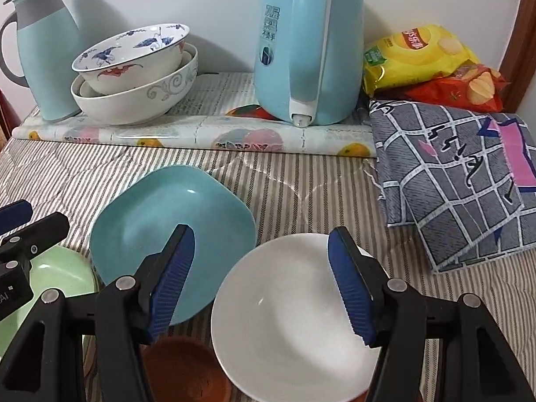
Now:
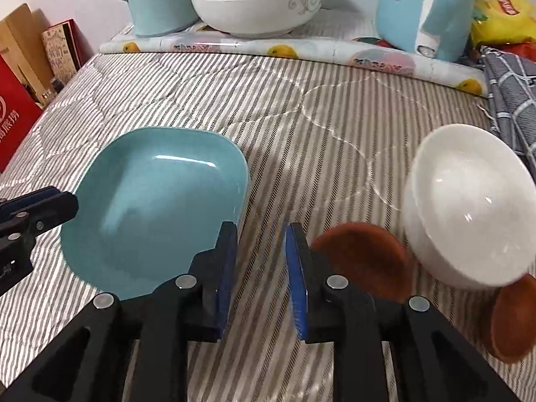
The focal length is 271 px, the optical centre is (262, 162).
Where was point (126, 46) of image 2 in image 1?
[31, 134]
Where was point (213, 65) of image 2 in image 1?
[94, 158]
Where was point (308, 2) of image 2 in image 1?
[170, 86]
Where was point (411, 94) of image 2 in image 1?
[279, 173]
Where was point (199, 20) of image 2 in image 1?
hidden
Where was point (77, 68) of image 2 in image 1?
[5, 139]
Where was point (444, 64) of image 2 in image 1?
[319, 133]
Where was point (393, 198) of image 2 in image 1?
hidden
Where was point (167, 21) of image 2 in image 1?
[67, 104]
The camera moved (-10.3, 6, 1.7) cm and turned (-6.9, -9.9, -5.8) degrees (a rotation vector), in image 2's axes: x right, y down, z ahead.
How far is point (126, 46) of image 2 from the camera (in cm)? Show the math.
In image 1: (31, 134)
Lens distortion: too large to triangulate
Depth ≈ 37.2 cm
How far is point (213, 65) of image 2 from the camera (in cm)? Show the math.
In image 1: (94, 158)
Lens distortion: too large to triangulate
Depth ≈ 33.2 cm
